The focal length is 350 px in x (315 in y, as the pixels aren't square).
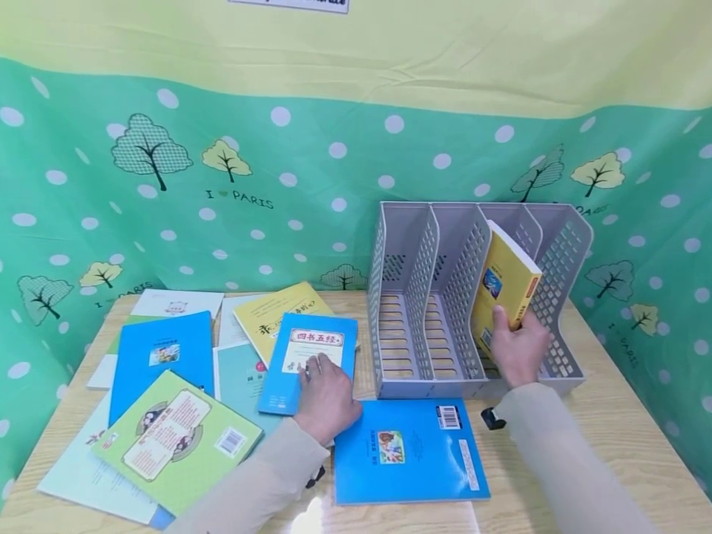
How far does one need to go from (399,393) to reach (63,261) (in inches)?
25.25

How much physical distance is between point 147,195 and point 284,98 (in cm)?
28.4

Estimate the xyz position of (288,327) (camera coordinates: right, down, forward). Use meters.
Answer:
(-0.128, 0.126, 0.650)

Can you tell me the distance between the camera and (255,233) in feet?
2.124

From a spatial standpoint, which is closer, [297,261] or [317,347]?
[317,347]

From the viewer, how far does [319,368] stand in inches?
21.88

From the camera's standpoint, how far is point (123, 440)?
0.491 metres

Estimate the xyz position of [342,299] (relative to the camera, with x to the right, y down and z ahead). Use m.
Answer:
(-0.029, 0.079, 0.749)

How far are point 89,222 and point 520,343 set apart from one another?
73.5cm

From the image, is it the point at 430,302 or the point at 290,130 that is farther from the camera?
the point at 430,302

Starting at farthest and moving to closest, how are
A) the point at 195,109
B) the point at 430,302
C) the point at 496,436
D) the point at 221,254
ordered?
the point at 430,302 → the point at 221,254 → the point at 496,436 → the point at 195,109

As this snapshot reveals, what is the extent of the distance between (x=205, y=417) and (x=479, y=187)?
0.584 metres

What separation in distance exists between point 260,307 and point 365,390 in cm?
27.1

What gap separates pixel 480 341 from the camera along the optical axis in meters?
0.615

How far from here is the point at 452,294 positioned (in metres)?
0.694

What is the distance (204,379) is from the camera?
57.7 centimetres

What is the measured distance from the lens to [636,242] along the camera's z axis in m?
0.705

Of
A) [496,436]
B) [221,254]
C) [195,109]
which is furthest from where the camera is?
[221,254]

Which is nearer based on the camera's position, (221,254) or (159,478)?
(159,478)

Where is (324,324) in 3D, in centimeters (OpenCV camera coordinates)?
(-6.1, 12.4, 66.4)

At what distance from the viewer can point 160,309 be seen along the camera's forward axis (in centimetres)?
69.0

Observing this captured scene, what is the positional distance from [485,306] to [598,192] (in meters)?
0.289

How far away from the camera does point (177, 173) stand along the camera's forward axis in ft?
1.754
